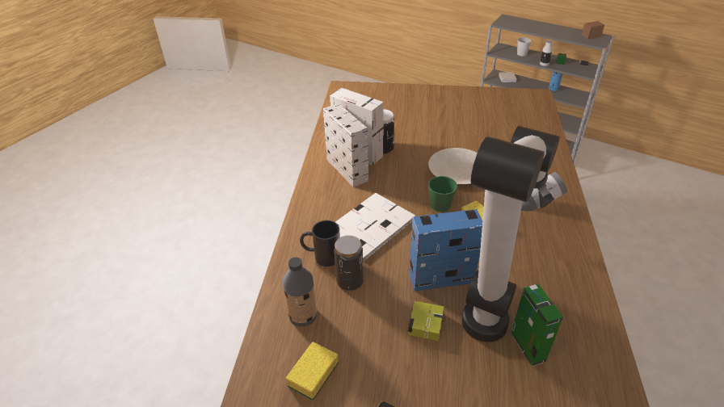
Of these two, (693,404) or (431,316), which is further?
(693,404)

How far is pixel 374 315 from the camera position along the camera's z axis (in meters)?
1.277

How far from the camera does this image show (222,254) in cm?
262.7

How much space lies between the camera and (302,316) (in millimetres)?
1228

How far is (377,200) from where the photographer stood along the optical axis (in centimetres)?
157.7

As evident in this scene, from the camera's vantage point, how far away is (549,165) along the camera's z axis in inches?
43.79

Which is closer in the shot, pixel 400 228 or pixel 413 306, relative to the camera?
pixel 413 306

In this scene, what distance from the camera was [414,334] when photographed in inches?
48.25

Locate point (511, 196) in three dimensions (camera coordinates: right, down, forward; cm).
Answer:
(23.3, -1.1, 81.1)

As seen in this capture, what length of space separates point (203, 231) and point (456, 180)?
5.247 ft

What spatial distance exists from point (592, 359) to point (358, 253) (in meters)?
0.583

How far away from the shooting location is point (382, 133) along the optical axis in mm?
1707

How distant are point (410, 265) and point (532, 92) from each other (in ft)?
3.633

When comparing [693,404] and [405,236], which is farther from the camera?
[693,404]

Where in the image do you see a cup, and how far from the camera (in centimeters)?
(442, 187), 157.6 centimeters

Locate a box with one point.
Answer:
(536, 325)

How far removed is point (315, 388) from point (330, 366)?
0.198 feet

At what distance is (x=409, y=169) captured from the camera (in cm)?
171.7

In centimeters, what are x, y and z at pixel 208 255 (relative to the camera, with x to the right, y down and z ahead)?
(-77.5, 26.2, 262.4)

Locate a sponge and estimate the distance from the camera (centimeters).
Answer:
(312, 371), 112.6 centimeters
